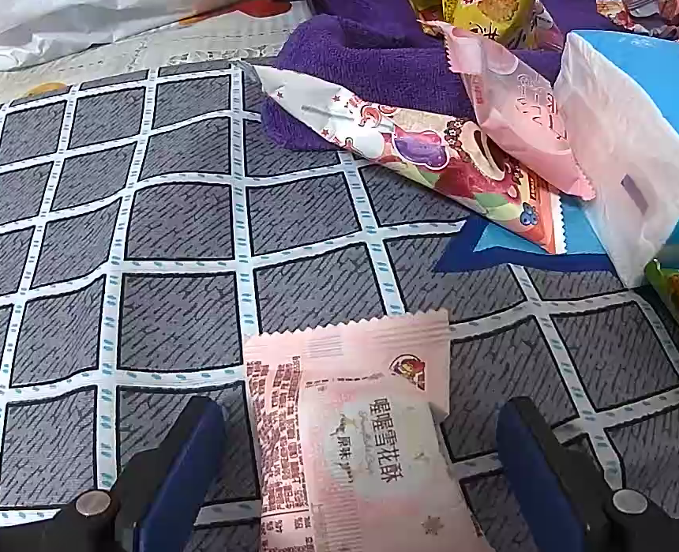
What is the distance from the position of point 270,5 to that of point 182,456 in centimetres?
32.5

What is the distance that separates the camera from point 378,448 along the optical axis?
112 mm

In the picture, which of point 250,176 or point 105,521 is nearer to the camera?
point 105,521

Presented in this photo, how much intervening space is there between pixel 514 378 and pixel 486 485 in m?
0.03

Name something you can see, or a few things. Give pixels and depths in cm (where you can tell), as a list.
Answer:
- flat pink snack packet [362,473]: 10.8 cm
- grey checked cloth [13,286]: 14.7 cm
- purple towel [369,49]

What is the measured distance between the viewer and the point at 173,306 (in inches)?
5.51

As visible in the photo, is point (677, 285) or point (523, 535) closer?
point (523, 535)

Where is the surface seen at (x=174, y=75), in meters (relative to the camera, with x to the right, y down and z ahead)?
(-0.083, -0.099, 0.217)

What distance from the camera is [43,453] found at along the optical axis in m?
0.11

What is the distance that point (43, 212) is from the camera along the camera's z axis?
17.0 cm

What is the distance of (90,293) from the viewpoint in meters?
0.14

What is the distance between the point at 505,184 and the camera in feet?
0.49

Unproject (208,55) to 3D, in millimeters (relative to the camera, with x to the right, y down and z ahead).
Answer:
(-77, -127, 252)

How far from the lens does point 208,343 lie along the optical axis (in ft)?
0.44

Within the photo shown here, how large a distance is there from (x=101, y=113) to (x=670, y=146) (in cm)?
23.2

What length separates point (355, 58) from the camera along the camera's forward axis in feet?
0.54

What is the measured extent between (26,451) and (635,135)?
0.20 m

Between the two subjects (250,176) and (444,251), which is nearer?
(444,251)
